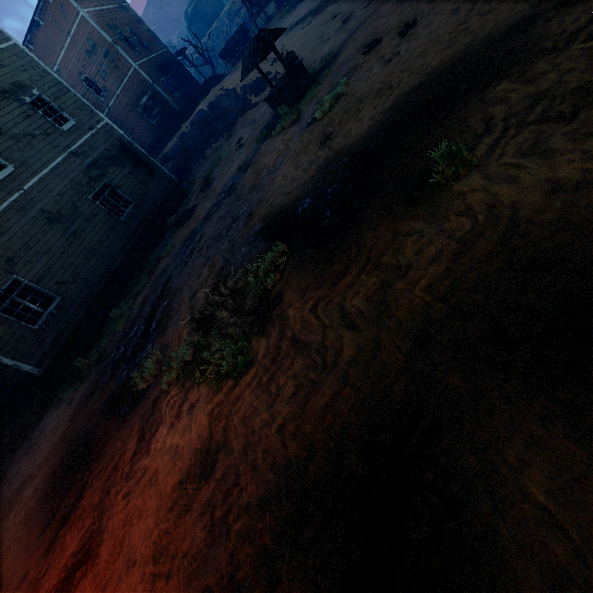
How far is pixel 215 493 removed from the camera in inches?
123

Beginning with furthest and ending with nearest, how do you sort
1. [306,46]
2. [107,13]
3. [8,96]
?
[107,13] → [306,46] → [8,96]

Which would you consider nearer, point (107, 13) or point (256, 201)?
point (256, 201)

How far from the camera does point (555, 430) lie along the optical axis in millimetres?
1646

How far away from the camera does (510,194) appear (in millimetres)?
2650

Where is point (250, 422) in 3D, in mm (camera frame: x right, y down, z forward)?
(-520, 1424, 3363)

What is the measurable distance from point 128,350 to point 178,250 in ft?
13.9

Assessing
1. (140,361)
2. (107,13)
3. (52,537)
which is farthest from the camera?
(107,13)

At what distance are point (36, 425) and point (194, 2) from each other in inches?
2594

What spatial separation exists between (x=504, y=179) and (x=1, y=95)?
1796 cm

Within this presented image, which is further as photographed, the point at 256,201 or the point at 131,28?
the point at 131,28

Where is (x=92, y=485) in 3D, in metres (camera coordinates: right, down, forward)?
(-3.54, 3.26, 5.13)

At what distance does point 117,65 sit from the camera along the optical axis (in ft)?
76.7

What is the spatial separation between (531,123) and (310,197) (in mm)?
3272

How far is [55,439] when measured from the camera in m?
8.12

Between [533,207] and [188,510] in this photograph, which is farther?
[188,510]

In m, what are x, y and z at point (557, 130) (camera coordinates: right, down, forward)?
(2.37, -1.51, 2.69)

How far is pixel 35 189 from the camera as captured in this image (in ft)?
38.9

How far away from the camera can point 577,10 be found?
135 inches

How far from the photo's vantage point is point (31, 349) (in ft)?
33.9

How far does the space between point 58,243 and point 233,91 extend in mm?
14403

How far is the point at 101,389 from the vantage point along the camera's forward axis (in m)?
7.82

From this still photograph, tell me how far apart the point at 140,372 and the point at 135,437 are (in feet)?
5.08
